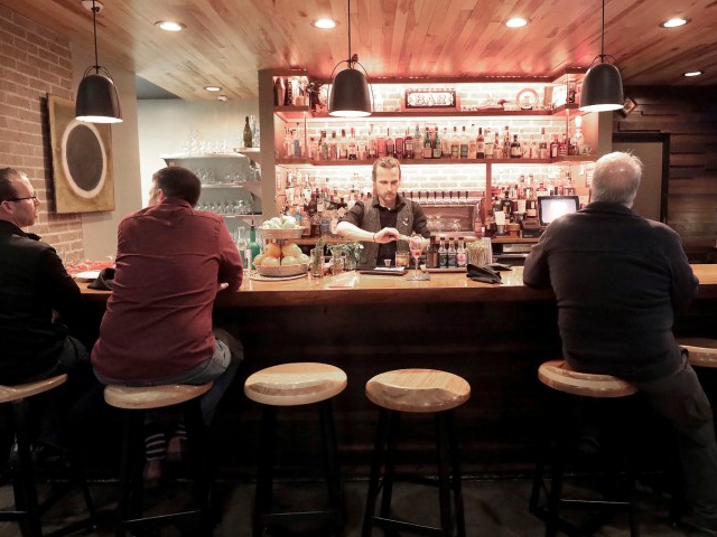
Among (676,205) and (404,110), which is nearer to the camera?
(404,110)

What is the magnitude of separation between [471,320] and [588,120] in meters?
3.85

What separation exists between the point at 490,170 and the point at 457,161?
17.9 inches

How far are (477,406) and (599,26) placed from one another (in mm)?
3399

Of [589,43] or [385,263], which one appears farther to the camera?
[589,43]

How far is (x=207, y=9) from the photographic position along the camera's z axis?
13.2 ft

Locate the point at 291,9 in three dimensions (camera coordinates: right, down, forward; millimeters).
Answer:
(-497, -1951, 3947)

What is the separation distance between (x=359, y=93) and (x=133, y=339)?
6.89 feet

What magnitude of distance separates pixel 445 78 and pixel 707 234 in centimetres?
425

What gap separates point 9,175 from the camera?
95.4 inches

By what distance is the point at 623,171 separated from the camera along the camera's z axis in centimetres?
213

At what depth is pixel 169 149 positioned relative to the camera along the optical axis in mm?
8787

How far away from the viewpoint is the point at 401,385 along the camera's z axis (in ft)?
6.73

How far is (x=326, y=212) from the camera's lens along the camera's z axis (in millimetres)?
5801

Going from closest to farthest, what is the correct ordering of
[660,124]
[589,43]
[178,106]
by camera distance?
[589,43] → [660,124] → [178,106]

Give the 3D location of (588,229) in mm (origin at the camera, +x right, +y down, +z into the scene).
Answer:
(931, -157, 2089)

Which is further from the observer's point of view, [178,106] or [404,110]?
[178,106]

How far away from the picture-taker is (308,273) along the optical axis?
2.95 m

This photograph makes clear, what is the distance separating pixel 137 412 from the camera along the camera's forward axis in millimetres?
2141

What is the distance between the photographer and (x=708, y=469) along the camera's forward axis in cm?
223

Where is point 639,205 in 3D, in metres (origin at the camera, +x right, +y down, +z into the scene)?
(3.86, -0.87, 7.07)

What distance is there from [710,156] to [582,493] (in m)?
6.02

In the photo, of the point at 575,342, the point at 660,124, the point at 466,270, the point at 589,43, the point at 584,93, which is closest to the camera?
the point at 575,342
